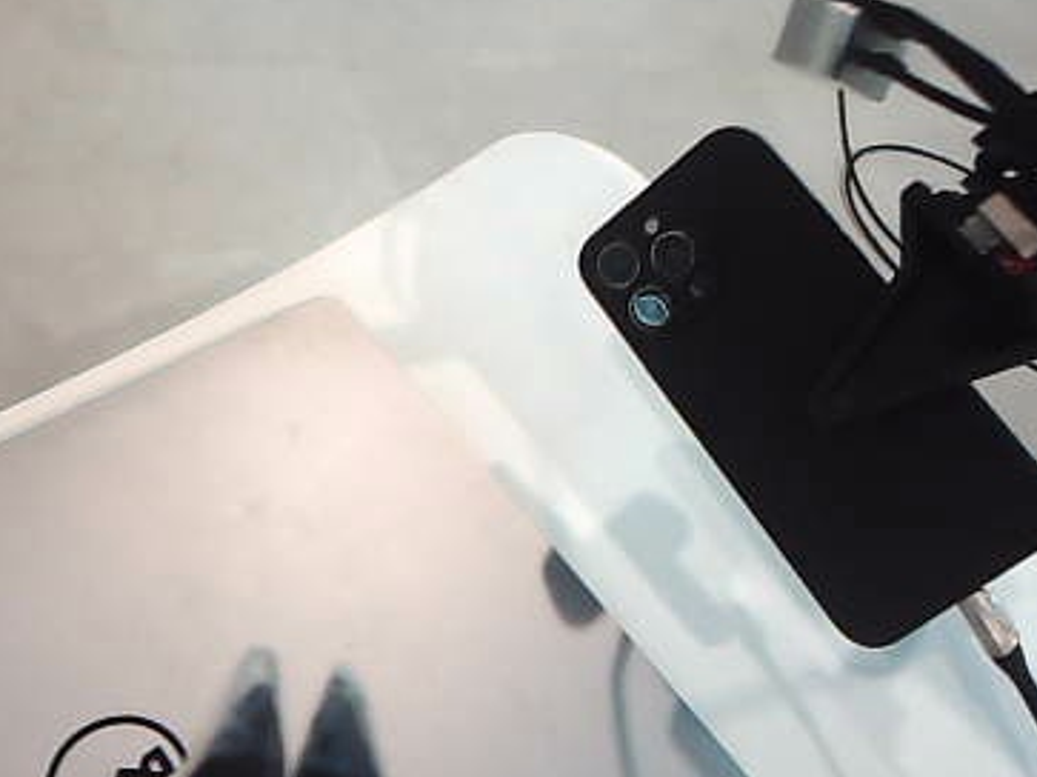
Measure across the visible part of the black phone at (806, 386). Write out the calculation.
Real span ≈ 16.8 cm
Edge pixels: (645, 191), (974, 590)
Span in pixels = √((974 - 645)² + (590 - 191)²) = 517 px
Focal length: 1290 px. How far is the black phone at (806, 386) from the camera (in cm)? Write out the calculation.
Depth = focal length · real span / span in pixels = 1290 · 16.8 / 517 = 41.9 cm
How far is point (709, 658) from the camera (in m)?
0.456
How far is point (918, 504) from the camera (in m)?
0.404
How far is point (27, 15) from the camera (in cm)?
158.0
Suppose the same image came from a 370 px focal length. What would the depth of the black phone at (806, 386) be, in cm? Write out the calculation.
Depth = focal length · real span / span in pixels = 370 · 16.8 / 517 = 12.0 cm
